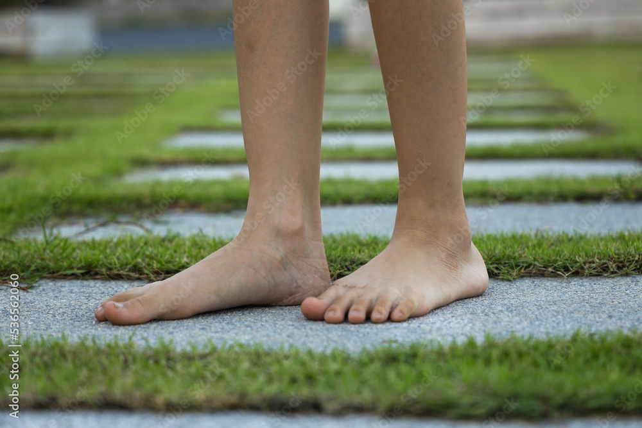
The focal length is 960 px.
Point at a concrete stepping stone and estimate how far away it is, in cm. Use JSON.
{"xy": [370, 138], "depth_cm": 204.9}
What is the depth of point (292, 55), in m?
0.854
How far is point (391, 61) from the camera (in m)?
0.841
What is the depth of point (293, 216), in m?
0.864
